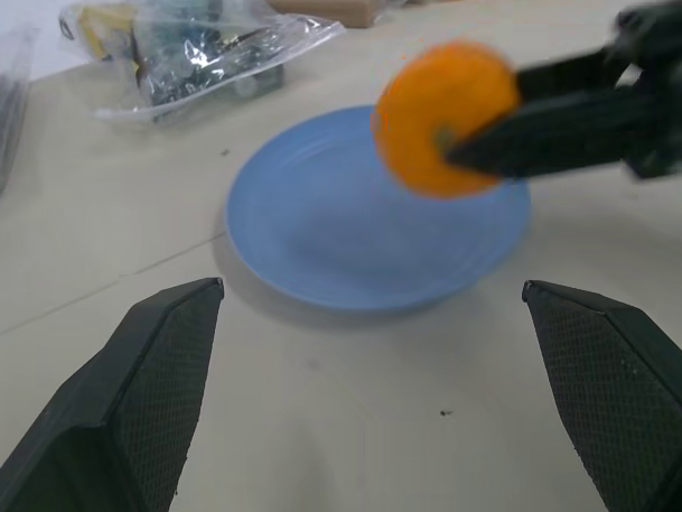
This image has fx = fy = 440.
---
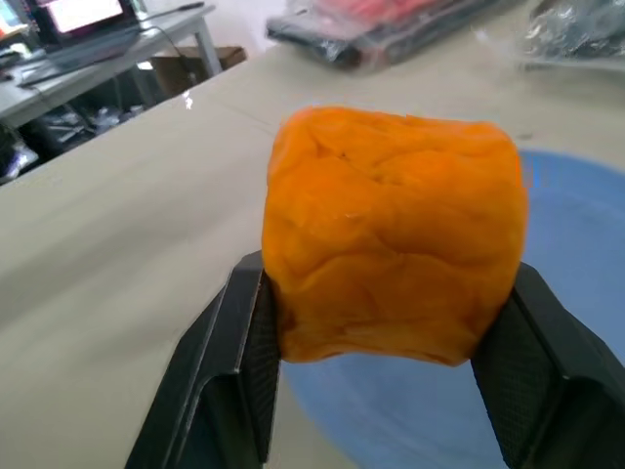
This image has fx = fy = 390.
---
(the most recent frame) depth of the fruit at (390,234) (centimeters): 6.4
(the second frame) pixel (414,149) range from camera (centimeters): 7.0
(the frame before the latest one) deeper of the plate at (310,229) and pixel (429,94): plate at (310,229)
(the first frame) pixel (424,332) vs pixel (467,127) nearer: pixel (467,127)
